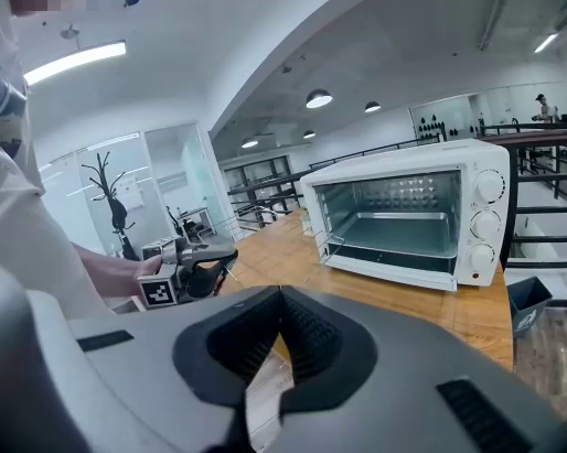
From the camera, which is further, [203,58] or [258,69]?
[203,58]

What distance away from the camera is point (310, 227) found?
0.680 metres

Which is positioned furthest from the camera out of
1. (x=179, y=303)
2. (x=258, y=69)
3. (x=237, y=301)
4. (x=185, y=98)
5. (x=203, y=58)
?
(x=185, y=98)

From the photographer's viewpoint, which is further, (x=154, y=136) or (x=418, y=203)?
(x=154, y=136)

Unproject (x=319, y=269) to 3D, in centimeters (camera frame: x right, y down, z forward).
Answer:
(10.6, 13.0, 49.2)

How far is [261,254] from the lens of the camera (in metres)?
0.691

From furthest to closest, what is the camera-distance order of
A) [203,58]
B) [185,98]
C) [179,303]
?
[185,98]
[203,58]
[179,303]

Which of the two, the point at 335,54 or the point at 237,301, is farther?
the point at 335,54

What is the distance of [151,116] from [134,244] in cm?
208.7

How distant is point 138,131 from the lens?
5.967ft

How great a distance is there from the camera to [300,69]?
100.87 inches

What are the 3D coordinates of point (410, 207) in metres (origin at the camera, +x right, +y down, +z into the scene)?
(0.410, -0.049, 0.457)

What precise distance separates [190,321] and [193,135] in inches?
136.47

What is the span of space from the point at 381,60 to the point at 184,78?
164.27 inches

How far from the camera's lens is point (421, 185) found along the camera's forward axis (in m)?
0.405

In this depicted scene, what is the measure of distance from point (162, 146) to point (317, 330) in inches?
151.97

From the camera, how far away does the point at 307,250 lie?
609 millimetres

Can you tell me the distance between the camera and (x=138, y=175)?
6.636 ft

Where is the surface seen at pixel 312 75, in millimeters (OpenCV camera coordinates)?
(680, -3387, 2812)

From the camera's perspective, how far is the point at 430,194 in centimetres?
39.6

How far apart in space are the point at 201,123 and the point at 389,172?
320.2 cm

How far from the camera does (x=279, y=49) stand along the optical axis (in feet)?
3.334

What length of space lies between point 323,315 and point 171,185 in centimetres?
455.0
